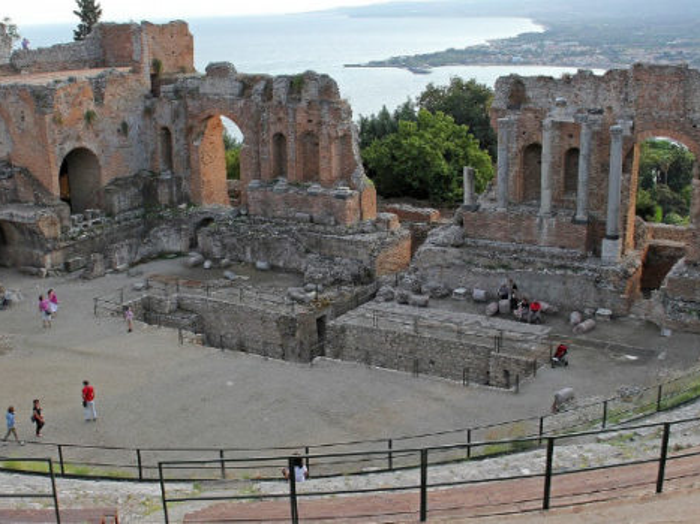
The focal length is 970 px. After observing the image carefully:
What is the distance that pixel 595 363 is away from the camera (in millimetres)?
21084

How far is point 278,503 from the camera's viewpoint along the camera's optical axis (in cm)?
1189

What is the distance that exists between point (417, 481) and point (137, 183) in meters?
20.9

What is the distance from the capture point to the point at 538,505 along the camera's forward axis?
1061 centimetres

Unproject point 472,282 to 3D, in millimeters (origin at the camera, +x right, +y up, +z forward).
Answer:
(3196, -527, 25323)

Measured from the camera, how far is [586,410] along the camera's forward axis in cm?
1733

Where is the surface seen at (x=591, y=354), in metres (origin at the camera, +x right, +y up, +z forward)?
(5.33, -2.04, 21.60)

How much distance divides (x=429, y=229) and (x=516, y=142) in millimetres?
5509

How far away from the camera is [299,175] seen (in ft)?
98.5

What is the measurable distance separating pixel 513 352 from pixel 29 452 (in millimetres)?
10452

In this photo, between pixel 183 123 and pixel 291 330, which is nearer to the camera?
pixel 291 330

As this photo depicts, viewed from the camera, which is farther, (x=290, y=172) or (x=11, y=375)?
(x=290, y=172)

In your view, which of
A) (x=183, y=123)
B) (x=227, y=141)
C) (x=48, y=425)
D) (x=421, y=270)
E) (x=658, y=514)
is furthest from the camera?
(x=227, y=141)

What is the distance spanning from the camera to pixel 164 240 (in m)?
30.8

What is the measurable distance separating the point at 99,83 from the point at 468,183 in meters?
12.4

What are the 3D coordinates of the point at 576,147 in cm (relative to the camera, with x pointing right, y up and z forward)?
(576, 292, 2487)

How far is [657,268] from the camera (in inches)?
1045

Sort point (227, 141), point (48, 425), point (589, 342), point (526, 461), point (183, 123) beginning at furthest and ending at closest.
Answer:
point (227, 141) → point (183, 123) → point (589, 342) → point (48, 425) → point (526, 461)

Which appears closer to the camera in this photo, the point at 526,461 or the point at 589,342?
the point at 526,461

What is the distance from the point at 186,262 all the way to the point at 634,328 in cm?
1381

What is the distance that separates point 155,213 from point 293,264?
5851mm

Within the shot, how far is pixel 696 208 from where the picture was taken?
2321cm

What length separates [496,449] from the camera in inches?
619
